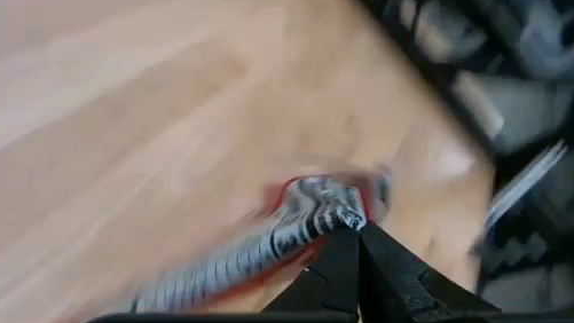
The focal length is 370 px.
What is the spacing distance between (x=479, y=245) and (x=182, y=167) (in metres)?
0.42

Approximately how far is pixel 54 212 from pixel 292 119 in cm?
22.6

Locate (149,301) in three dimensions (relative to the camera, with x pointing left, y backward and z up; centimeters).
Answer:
(8.6, -23.7, -8.9)

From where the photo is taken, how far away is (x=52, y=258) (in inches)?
8.81

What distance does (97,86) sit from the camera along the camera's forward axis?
0.29 meters

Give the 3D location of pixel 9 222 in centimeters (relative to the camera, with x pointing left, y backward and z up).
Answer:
(15.6, -22.1, -3.5)

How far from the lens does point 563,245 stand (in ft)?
2.04

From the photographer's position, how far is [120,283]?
0.776ft

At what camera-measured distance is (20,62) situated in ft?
0.87

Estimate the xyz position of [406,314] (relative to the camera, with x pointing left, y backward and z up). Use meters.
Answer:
(-0.019, -0.057, -0.025)

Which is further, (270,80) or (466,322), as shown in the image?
(270,80)

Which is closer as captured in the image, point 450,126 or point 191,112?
point 191,112

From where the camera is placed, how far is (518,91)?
0.55 metres

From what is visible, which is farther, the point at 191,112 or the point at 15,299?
the point at 191,112

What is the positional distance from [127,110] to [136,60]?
0.05 metres

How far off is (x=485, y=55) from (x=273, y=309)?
1.914 ft

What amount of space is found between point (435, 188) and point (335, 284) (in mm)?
467

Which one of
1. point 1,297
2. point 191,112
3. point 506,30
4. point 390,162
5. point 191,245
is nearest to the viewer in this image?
point 1,297

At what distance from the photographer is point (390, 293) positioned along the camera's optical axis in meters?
0.07

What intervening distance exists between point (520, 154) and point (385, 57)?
0.27m

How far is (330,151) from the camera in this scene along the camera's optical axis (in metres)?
0.40

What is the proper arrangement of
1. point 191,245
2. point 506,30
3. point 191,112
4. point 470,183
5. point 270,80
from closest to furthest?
1. point 191,245
2. point 191,112
3. point 270,80
4. point 506,30
5. point 470,183

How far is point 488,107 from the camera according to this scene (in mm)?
619
